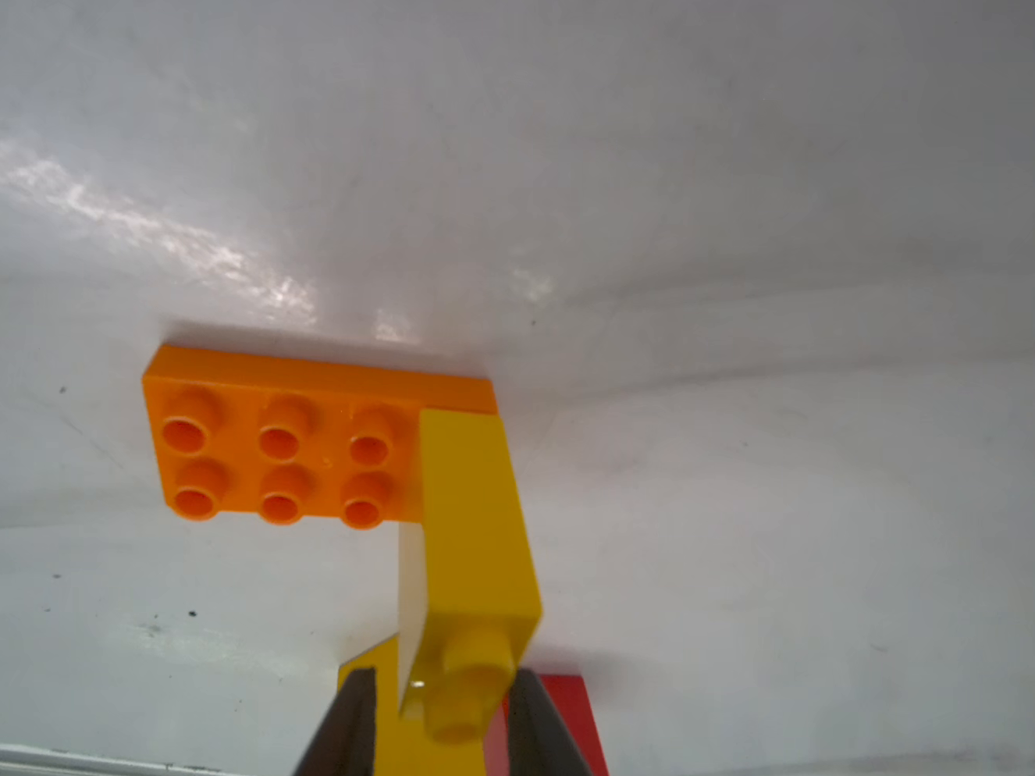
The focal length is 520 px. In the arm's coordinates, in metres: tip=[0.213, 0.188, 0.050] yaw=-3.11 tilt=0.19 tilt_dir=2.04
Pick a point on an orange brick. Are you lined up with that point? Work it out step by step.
Orange brick: pixel (277, 466)
Spot straight below the gripper: (430, 514)
Error right in the image ≈ -0.030 m
Error up in the image ≈ 0.029 m
Image right, in the arm's axes = (cos(yaw), sin(yaw)) = (cos(-3.11), sin(-3.11)) = (-1.000, -0.032)
Image up, in the arm's axes = (-sin(yaw), cos(yaw)) = (0.032, -1.000)
Move = error right * image right + error up * image up = -0.030 * (-1.000, -0.032) + 0.029 * (0.032, -1.000) = (0.031, -0.028) m
New position = tip + move = (0.213, 0.188) + (0.031, -0.028) = (0.244, 0.160) m
Length of the move = sqrt(0.031^2 + (-0.028)^2) = 0.042 m
Lined up (within 0.02 m)? 0.042 >= 0.02, so no
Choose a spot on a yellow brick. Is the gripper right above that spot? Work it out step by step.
Yellow brick: pixel (475, 522)
Spot straight below the gripper: (430, 514)
Error right in the image ≈ 0.005 m
Error up in the image ≈ 0.038 m
Image right, in the arm's axes = (cos(yaw), sin(yaw)) = (cos(-3.11), sin(-3.11)) = (-1.000, -0.032)
Image up, in the arm's axes = (-sin(yaw), cos(yaw)) = (0.032, -1.000)
Move = error right * image right + error up * image up = 0.005 * (-1.000, -0.032) + 0.038 * (0.032, -1.000) = (-0.004, -0.038) m
New position = tip + move = (0.213, 0.188) + (-0.004, -0.038) = (0.209, 0.150) m
Length of the move = sqrt((-0.004)^2 + (-0.038)^2) = 0.038 m
Lined up (within 0.02 m)? 0.038 >= 0.02, so no
